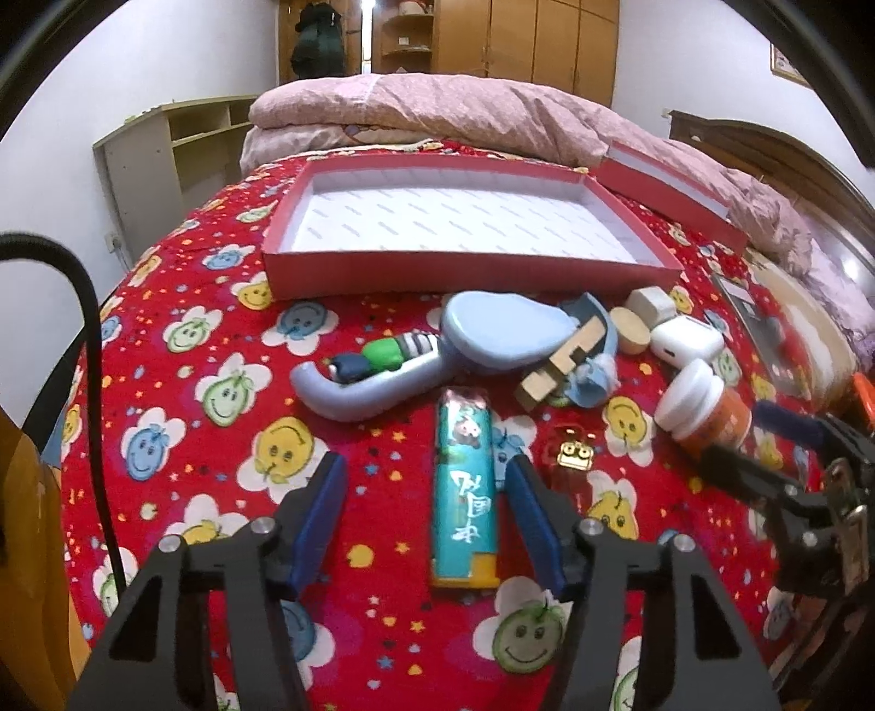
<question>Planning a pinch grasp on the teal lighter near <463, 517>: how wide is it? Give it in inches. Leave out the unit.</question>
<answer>0.9</answer>
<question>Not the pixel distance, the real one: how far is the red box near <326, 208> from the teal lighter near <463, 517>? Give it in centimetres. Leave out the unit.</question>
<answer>25.2</answer>
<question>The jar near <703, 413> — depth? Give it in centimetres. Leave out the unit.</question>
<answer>11.3</answer>
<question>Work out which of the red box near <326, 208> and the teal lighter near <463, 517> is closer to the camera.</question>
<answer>teal lighter</answer>
